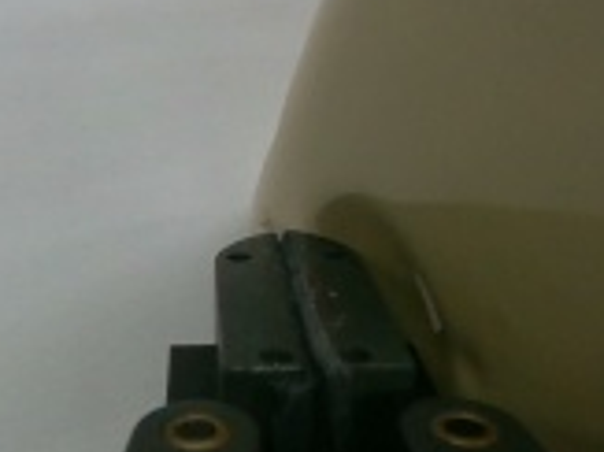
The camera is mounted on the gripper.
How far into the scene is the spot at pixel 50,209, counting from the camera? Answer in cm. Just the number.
14.3
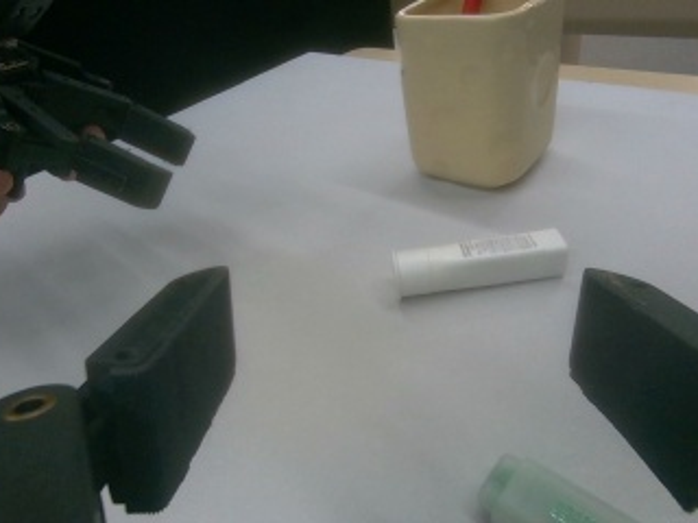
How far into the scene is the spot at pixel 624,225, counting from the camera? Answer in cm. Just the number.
27.0
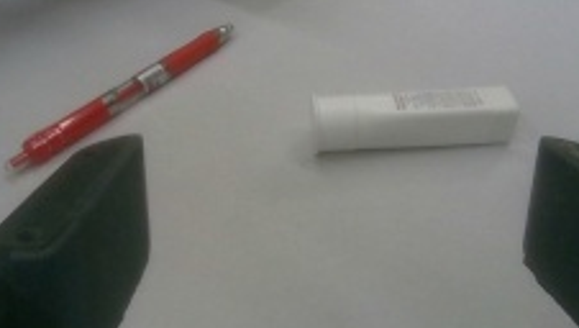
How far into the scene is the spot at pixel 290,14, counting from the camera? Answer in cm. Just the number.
35.2
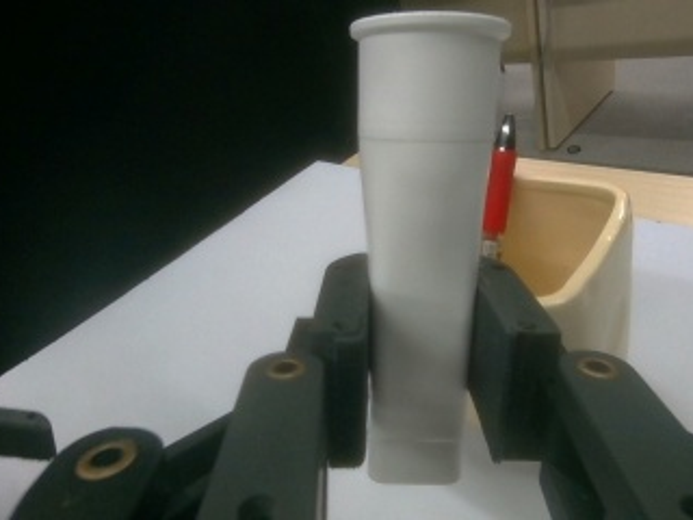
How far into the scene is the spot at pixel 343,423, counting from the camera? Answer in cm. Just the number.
7.6
